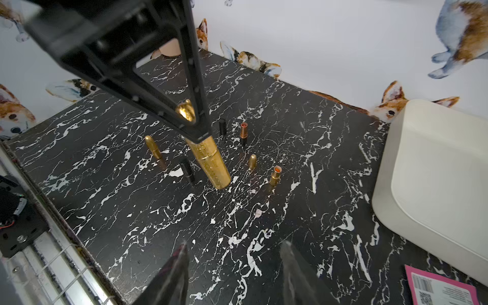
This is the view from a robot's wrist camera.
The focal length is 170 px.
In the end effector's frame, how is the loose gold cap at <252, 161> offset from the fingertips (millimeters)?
right by 35, down by 112 and forward by 303
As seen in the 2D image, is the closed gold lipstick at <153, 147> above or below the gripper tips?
above
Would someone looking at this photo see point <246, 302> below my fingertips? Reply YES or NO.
YES
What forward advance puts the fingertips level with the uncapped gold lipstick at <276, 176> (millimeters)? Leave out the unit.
252
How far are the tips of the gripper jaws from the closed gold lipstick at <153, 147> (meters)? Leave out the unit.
0.386
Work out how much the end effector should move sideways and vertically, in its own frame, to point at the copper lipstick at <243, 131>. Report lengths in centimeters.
right by 1.3 and down by 5.7
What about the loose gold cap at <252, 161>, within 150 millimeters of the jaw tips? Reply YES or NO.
NO
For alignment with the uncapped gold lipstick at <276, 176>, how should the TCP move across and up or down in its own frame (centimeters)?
right by 8.3 and down by 11.9
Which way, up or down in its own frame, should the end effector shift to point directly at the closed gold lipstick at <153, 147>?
down
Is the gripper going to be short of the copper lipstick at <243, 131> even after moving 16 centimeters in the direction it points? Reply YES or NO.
YES
